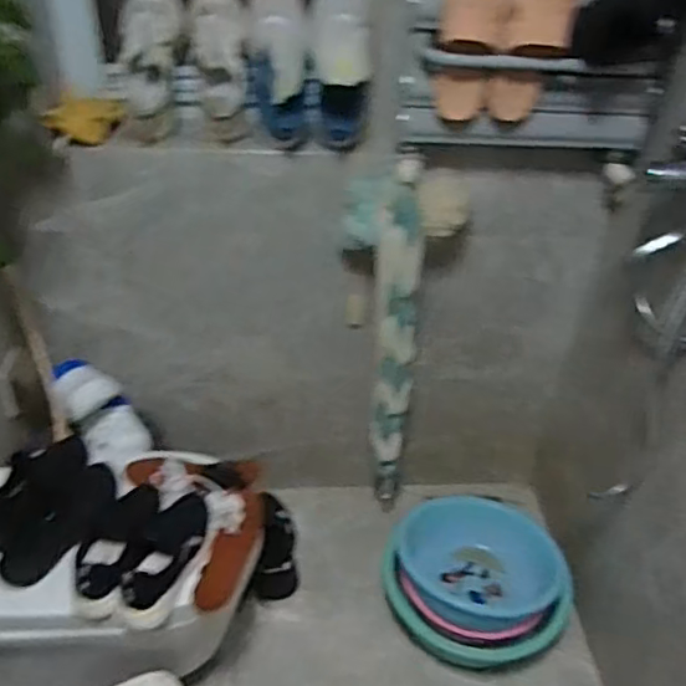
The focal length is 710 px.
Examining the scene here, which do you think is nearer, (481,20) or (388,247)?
(481,20)

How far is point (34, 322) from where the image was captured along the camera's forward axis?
1467 mm

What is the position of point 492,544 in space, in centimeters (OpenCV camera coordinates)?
(34.2, 46.1, 161.0)

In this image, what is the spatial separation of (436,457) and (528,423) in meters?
0.243

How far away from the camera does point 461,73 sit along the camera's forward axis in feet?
3.881

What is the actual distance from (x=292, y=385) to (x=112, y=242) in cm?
53.7

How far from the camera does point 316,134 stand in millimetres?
1360

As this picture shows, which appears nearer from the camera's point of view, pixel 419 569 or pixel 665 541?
pixel 665 541

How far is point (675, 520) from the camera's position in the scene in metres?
1.203

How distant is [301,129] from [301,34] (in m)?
0.167

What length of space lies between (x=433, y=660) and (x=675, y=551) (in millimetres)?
565

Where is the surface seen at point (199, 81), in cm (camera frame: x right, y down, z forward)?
(-25.9, -47.2, 129.5)

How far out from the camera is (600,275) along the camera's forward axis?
151.9cm

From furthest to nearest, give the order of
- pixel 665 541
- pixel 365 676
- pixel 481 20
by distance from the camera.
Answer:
1. pixel 365 676
2. pixel 665 541
3. pixel 481 20

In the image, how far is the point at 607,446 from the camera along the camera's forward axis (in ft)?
4.643

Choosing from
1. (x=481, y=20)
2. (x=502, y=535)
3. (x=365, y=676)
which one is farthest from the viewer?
(x=502, y=535)

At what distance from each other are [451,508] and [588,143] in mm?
831

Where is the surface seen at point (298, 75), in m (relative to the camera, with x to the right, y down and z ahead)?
(-0.079, -0.481, 1.284)

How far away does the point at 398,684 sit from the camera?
4.724 ft

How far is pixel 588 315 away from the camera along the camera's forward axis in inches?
62.31

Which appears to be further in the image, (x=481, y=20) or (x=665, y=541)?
(x=665, y=541)

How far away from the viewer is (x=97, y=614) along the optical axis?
1.117 m

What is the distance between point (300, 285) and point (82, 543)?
0.703 m
